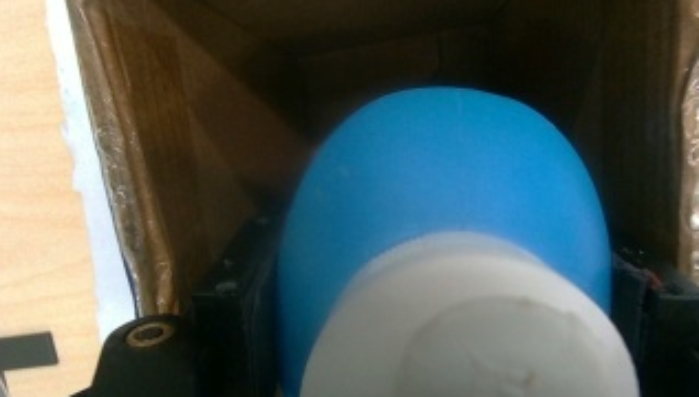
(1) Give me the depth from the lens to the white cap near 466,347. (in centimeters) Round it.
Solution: 5 cm
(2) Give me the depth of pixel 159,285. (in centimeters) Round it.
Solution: 7 cm
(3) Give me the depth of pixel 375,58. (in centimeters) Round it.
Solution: 23 cm
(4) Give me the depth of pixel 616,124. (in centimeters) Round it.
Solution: 8 cm
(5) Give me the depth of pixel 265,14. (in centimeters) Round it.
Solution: 13 cm
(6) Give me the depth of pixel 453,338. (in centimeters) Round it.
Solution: 5 cm
